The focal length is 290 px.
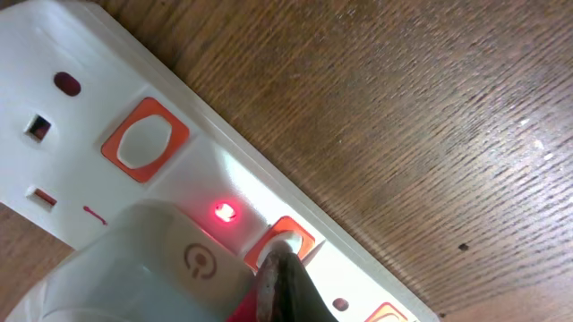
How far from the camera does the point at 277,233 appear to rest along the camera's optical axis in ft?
0.311

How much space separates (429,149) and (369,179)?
0.94 inches

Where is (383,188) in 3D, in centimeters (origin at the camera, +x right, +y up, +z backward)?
(3.9, -1.1, -11.4)

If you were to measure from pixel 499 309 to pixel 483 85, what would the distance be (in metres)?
0.111

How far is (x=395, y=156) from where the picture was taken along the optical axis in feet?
0.353

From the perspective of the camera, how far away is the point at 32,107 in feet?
0.260

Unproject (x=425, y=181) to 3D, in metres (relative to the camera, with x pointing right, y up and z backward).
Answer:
(0.054, -0.008, -0.111)

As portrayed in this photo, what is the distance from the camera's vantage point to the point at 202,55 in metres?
0.096

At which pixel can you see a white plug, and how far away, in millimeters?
(153,267), 62 millimeters

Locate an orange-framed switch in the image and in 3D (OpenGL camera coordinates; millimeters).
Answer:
(291, 234), at (2, -24, -95)

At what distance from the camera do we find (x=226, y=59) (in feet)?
0.316

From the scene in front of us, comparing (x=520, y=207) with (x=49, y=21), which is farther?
(x=520, y=207)

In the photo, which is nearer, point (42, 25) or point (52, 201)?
point (42, 25)

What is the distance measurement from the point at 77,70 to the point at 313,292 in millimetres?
82

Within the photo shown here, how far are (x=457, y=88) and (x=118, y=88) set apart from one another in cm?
10.4

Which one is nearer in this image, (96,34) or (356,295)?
(96,34)

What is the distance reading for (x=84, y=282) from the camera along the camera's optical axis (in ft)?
0.207

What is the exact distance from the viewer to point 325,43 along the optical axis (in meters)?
0.093

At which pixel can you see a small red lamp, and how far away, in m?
(224, 212), 0.092 m

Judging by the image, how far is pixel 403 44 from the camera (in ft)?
0.300
